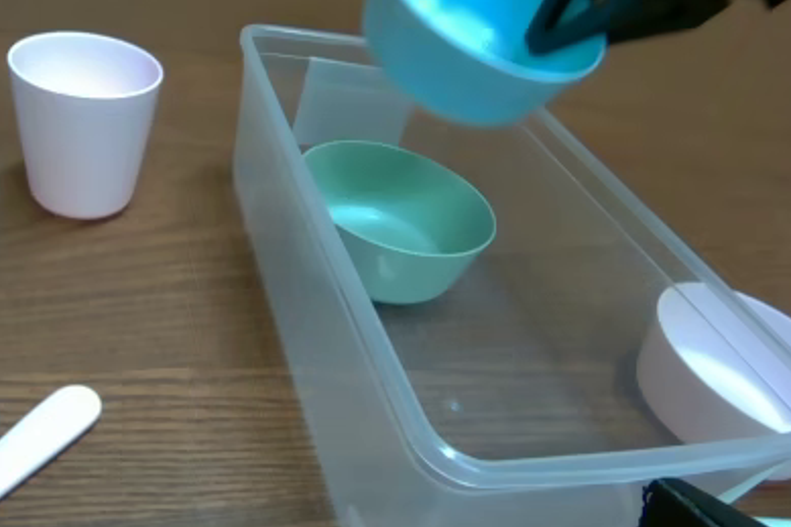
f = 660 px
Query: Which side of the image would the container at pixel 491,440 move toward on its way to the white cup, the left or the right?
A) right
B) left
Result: B) left
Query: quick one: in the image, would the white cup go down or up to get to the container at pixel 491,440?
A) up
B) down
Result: B) down
